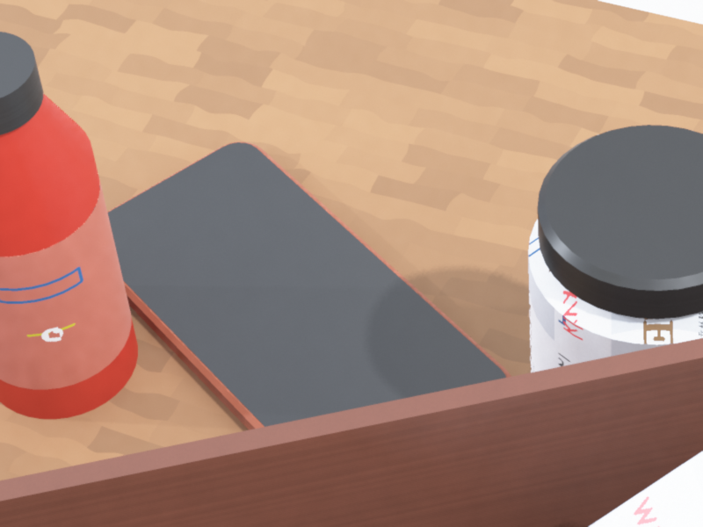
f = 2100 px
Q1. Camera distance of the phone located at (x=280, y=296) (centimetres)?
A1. About 67.9 centimeters

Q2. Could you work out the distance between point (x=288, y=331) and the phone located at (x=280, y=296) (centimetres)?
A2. About 1.5 centimeters

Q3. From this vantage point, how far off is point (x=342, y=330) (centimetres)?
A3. About 66.7 centimeters

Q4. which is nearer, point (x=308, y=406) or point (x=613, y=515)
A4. Point (x=613, y=515)

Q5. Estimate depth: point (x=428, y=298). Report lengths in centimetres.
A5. About 68.4 centimeters

